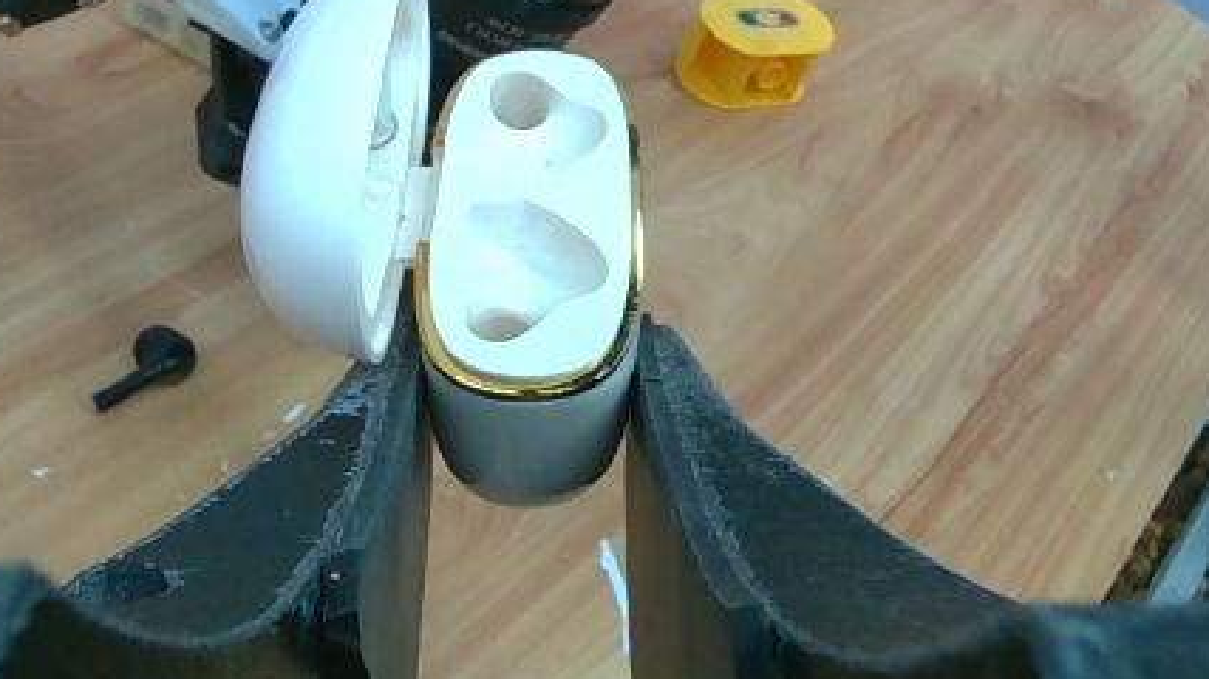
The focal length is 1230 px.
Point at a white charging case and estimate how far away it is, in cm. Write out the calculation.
Location: (511, 219)
Opposite edges: (259, 113), (637, 337)
Apparent size = sqrt((637 - 259)^2 + (337 - 113)^2) = 439 px
Physical size: about 4.2 cm
Distance from the camera = focal length * physical size / apparent size = 1230 * 4.2 / 439 = 11.8 cm
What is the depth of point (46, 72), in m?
0.414
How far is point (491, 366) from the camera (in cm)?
11.6
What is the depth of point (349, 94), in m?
0.114
